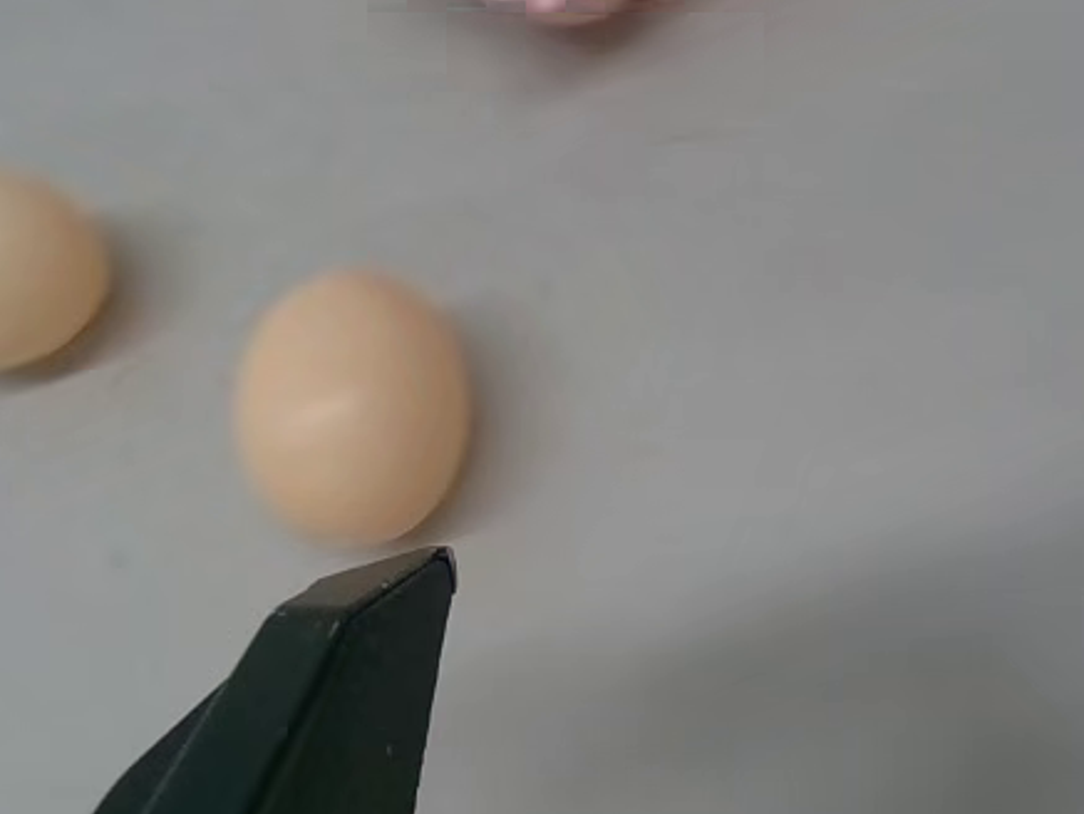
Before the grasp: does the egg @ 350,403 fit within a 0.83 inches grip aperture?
No

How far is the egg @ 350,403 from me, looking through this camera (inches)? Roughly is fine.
Roughly 6 inches

